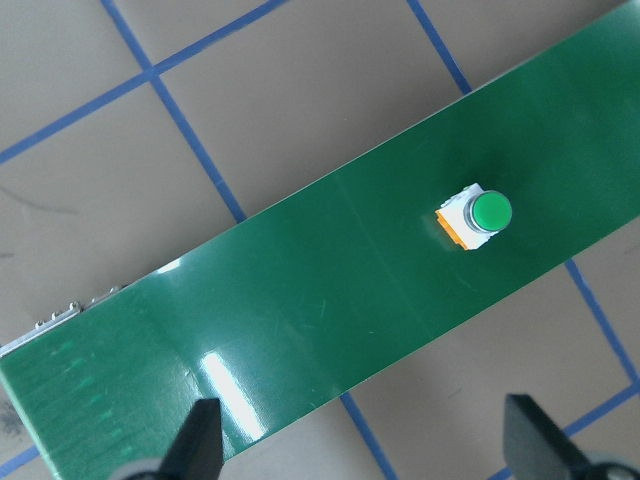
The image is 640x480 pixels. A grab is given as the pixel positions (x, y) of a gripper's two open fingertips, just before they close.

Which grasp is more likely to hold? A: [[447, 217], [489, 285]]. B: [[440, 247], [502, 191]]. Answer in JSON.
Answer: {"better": "B", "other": "slips"}

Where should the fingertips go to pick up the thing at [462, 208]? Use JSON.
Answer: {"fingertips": [[435, 249], [505, 187]]}

